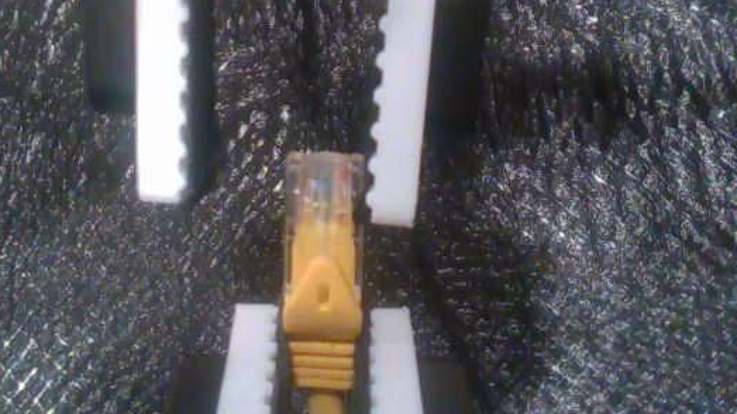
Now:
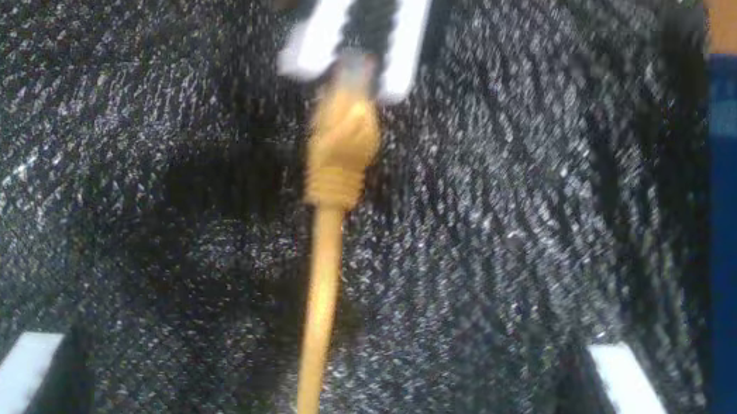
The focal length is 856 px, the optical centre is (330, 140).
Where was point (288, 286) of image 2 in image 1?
[425, 228]
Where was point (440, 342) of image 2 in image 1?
[639, 272]
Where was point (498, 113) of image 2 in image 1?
out of view
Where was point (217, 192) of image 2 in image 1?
[320, 126]
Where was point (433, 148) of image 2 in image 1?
[590, 19]
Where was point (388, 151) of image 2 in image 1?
[529, 35]
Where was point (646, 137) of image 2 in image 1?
out of view
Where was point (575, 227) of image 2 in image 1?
out of view
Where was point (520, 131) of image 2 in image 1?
out of view
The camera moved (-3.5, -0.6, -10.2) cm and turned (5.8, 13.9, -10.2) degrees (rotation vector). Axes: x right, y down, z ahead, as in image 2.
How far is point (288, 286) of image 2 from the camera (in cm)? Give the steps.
Same point in image 1: (425, 228)
Lens distortion: small
Without the rotation = (425, 228) rotated by (-5.8, -13.9, 10.2) degrees = (192, 315)
Shift in x = 192 - 288 = -96 px
Pixels from centre = 192 - 330 = -138 px
Depth = (focal length * move right - pixels from centre * move ahead) / shift = (856 * (-3.5) - (-138) * (-10.2)) / (-96) = (-2996 - 1407.6) / (-96) = -4403.6 / (-96) = 45.9 cm
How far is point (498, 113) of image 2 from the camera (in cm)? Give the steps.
Same point in image 1: out of view, so can't triangulate
Depth ≈ 49.0 cm
